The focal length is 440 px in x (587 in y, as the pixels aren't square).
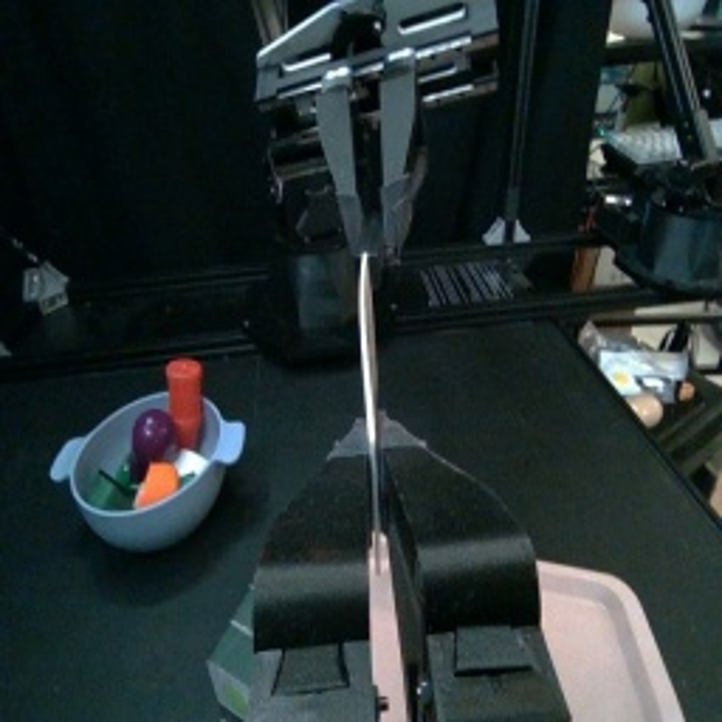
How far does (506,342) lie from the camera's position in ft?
1.778

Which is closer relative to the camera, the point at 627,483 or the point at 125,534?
the point at 125,534

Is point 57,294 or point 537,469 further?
point 57,294

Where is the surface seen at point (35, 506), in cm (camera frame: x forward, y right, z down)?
(39.2, -29.3, 9.5)

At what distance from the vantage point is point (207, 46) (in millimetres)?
576

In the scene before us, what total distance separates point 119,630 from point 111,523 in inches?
2.26

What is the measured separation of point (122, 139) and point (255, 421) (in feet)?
1.272

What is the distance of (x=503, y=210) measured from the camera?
2.205ft

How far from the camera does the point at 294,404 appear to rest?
0.477 metres

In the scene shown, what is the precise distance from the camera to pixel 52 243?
656 mm

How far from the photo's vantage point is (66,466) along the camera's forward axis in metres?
0.342

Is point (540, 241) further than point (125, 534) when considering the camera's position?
Yes

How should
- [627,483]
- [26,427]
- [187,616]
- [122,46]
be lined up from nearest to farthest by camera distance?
[187,616]
[627,483]
[26,427]
[122,46]

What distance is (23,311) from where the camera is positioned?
0.609 m

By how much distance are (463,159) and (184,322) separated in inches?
17.25

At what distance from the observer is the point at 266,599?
7.0cm

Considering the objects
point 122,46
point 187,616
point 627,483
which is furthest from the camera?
point 122,46

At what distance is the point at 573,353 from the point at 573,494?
0.599 ft

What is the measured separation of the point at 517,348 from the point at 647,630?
0.934ft

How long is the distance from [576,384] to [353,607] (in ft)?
1.563

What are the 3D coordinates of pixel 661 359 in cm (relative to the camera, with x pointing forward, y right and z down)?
(67.6, 46.2, -0.6)

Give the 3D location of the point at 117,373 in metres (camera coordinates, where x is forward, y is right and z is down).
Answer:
(0.527, -0.294, 0.008)

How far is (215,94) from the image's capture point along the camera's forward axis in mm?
598
